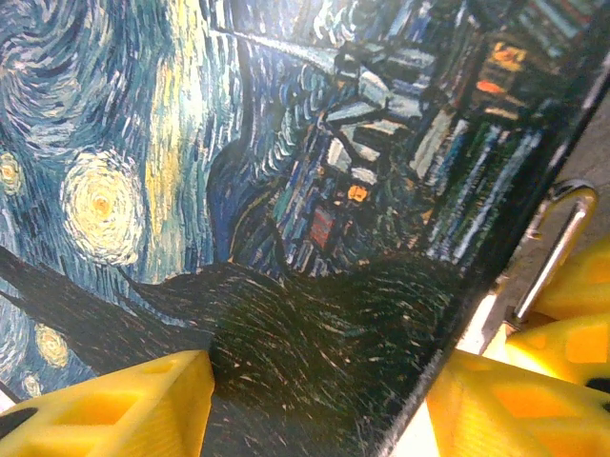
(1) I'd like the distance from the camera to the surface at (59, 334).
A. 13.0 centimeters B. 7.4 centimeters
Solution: A.
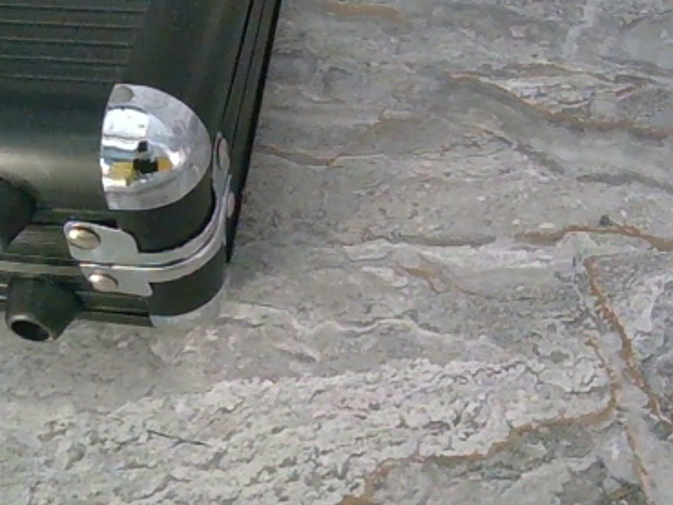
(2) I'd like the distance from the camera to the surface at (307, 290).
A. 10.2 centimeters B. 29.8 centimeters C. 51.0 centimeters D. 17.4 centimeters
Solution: D.
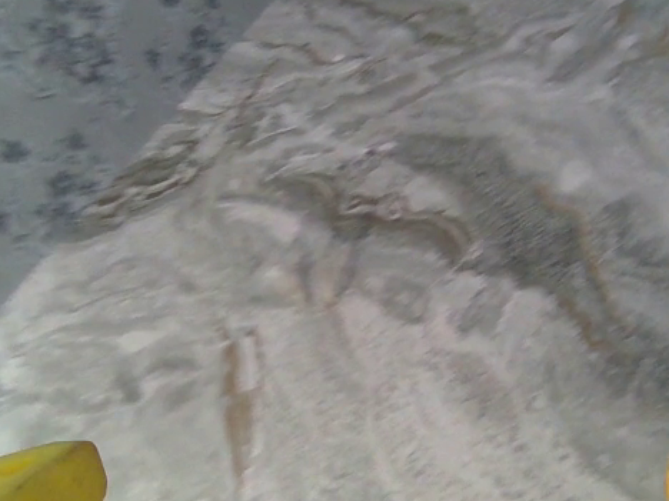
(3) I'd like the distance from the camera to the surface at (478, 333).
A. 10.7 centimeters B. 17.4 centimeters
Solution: B.
